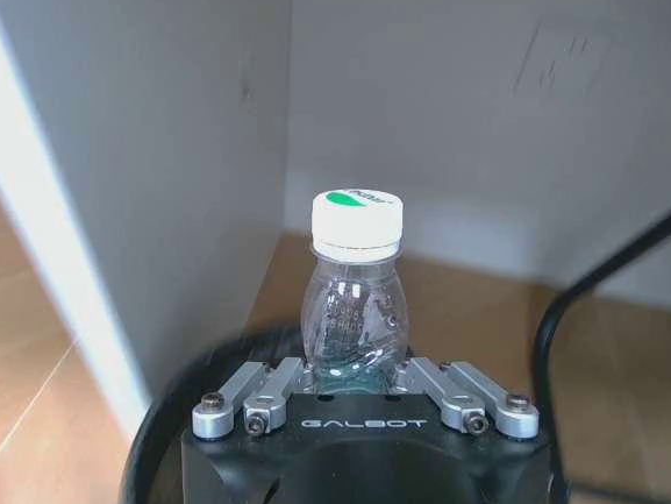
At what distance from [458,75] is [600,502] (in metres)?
0.542

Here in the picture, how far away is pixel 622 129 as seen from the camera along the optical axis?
1.934 ft

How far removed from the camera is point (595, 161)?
62.6 cm

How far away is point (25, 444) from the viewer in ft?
1.705

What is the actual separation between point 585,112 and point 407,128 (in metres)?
0.225

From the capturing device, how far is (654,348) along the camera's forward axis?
0.715m

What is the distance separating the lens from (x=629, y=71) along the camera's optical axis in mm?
543

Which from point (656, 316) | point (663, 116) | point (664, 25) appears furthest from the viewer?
point (656, 316)

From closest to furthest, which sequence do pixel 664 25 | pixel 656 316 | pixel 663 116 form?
pixel 664 25, pixel 663 116, pixel 656 316

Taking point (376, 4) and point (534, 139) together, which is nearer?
point (376, 4)

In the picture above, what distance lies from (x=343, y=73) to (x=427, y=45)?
11.3cm

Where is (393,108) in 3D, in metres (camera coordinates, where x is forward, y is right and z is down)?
(0.623, 0.079, -0.196)

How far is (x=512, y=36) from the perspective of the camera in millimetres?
537

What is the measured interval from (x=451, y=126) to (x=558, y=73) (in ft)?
0.459

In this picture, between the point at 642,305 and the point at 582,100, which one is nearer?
the point at 582,100

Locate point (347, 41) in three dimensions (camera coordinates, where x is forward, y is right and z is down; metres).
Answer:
(0.577, 0.015, -0.269)

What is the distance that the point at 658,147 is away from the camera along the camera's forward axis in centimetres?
59.8

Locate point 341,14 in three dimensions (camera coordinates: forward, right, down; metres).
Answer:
(0.559, 0.007, -0.294)

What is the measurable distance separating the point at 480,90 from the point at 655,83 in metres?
0.201

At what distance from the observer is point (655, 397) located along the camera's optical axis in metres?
0.656

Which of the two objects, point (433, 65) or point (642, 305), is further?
point (642, 305)

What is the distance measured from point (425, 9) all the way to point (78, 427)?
2.132 ft

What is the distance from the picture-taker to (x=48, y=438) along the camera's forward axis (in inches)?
20.77
